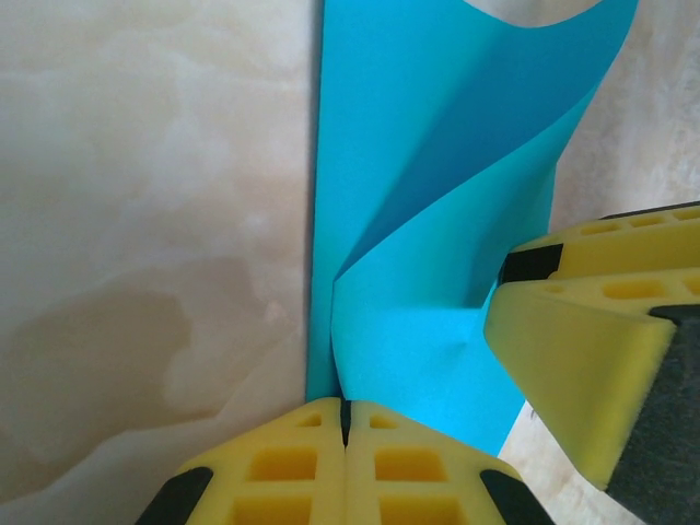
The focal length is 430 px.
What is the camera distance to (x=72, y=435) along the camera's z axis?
0.064m

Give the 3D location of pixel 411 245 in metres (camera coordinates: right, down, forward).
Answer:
(0.016, -0.005, 0.100)

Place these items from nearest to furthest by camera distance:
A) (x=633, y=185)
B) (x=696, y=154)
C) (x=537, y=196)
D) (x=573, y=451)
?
1. (x=573, y=451)
2. (x=537, y=196)
3. (x=633, y=185)
4. (x=696, y=154)

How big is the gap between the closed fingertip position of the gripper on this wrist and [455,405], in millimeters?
44

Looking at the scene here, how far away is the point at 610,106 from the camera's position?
160 millimetres

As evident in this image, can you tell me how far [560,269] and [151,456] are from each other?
113mm

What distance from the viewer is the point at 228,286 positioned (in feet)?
0.247

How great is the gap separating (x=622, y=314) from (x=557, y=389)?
0.022 metres

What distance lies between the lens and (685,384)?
67mm

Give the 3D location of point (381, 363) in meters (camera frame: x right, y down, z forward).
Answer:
(0.009, 0.023, 0.100)

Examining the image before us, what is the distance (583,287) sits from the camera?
0.089 meters

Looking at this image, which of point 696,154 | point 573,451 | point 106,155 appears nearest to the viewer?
point 106,155

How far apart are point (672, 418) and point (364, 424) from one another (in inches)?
2.00

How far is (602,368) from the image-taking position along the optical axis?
0.074 metres

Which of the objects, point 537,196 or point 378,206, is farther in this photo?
point 537,196

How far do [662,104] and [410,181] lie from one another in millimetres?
170

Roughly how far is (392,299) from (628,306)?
0.046 meters

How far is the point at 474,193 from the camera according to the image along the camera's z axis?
0.110 meters

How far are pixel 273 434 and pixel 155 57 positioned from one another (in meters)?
0.063

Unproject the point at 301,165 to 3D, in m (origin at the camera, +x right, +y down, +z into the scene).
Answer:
(-0.008, -0.019, 0.080)

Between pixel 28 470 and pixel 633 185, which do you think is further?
pixel 633 185

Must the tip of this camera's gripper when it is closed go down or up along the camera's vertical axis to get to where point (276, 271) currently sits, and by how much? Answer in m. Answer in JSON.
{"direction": "up", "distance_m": 0.033}

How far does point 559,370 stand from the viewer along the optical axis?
0.085m

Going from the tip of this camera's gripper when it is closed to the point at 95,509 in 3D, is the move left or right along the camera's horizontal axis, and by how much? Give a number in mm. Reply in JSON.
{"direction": "left", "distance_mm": 40}

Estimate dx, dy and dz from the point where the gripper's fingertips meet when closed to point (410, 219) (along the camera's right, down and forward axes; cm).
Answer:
(1.5, -4.5, 0.4)

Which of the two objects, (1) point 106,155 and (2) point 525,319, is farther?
(2) point 525,319

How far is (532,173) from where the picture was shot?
124mm
